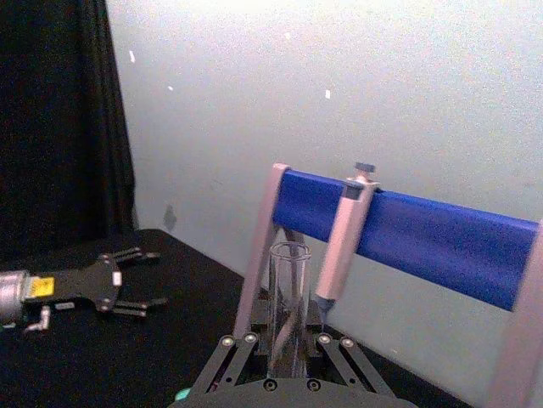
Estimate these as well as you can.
I'd like the distance from the camera to the spot at x=513, y=260. Use centimeters. A rough figure will do. Format: JSON
Answer: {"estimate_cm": 25}
Is the distance from the camera to the spot at x=457, y=15 smaller than the distance from the camera to the spot at x=416, y=318? Format: JSON
Answer: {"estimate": true}
In this picture, how far from the camera is the spot at x=162, y=32? Use centimeters. A rough figure will do. Format: JSON
Answer: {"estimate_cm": 74}
How far from the camera would you say the spot at x=86, y=36 is? Use centimeters. A rough figure will do. Format: JSON
Answer: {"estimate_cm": 87}
How far is the spot at x=361, y=251 to the spot at x=86, y=36? Use centimeters. A rough figure will do. Format: JSON
Answer: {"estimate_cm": 93}
